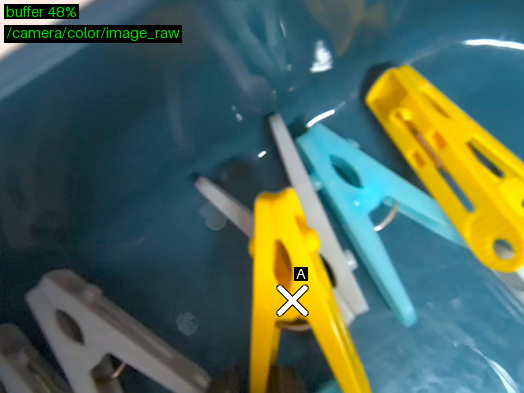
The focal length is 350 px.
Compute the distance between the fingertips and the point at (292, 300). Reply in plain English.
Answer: The gap from the gripper tips to the point at (292, 300) is around 2.7 cm.
